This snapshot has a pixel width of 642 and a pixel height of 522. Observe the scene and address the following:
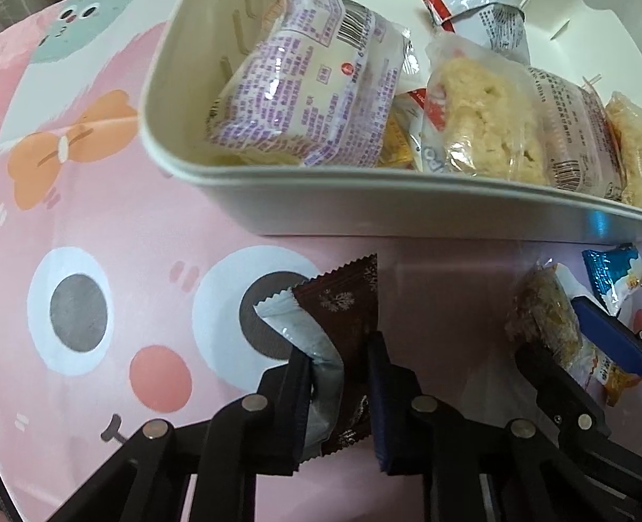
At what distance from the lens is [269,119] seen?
97mm

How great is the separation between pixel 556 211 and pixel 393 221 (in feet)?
0.202

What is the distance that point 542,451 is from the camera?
5.3 cm

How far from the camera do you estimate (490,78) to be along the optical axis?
0.442 feet

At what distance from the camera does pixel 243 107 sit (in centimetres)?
9.8

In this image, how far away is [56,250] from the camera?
138mm

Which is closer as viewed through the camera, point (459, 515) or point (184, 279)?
point (459, 515)

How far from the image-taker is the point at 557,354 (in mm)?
121

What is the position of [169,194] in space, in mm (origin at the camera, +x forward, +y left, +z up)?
(150, 77, 33)

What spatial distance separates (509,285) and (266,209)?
0.477 ft

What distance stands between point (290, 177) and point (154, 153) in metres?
0.033

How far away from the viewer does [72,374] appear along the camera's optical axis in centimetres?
13.0

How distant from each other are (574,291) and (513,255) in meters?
0.048

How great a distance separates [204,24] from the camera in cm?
8.8

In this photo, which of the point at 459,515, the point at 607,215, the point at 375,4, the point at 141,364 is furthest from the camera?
the point at 375,4

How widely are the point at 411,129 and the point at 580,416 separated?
154 millimetres

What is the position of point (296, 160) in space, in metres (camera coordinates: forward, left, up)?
(0.107, 0.009, 0.034)

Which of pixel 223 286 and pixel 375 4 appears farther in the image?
pixel 375 4

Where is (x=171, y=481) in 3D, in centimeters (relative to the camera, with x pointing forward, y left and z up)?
(5.8, 3.6, -5.2)

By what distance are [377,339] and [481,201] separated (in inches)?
2.37

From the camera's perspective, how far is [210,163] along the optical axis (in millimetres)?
95

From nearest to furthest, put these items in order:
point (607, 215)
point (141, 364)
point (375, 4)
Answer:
point (607, 215), point (141, 364), point (375, 4)

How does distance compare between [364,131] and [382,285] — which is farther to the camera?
[382,285]
